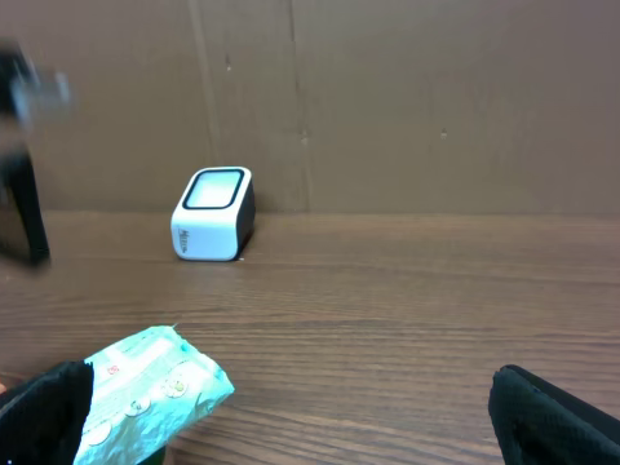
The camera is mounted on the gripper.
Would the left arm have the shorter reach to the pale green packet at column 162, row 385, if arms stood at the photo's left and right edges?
yes

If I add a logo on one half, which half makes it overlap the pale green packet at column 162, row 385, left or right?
left

